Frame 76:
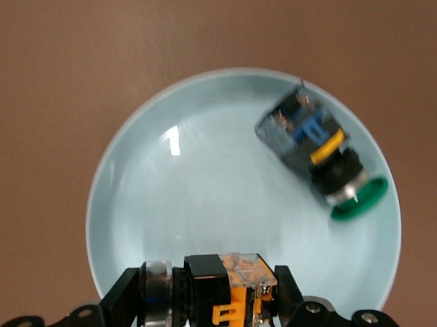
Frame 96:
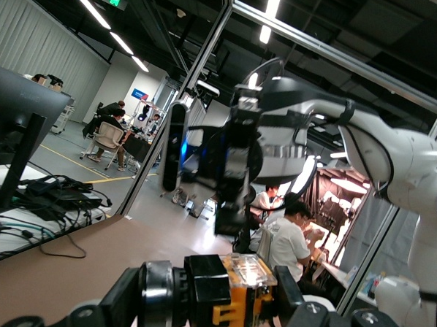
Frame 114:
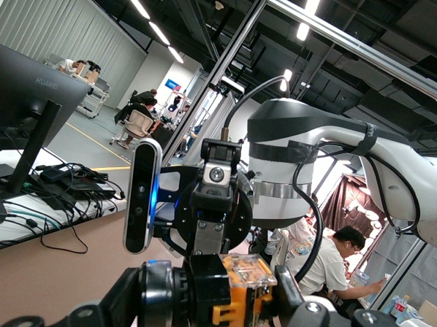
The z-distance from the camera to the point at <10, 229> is 77.7 centimetres.
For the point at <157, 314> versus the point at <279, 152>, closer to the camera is the point at <157, 314>.
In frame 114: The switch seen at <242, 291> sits 13.2 centimetres from the camera.
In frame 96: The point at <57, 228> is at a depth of 99.4 centimetres.
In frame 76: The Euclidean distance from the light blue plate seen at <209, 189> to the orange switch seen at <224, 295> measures 7.0 centimetres.
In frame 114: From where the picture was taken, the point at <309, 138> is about 35.3 centimetres away.
